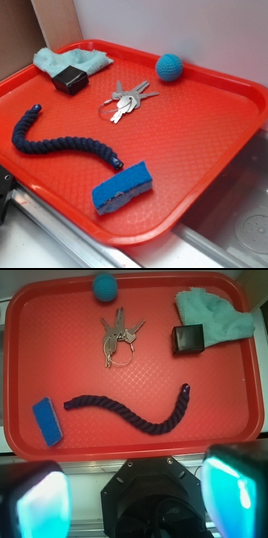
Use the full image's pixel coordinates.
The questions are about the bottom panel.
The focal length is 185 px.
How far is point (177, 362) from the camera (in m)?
0.294
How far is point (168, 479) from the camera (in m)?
0.258
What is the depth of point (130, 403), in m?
0.288
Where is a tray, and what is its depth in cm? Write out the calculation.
Position in the image: (41, 354)
Opposite edges: (3, 375), (255, 356)
Size in the image = √((255 − 3)² + (375 − 356)²) = 253 px
Actual size ≈ 40.2 cm
Distance = focal length × actual size / size in the image = 185 × 40.2 / 253 = 29.4 cm
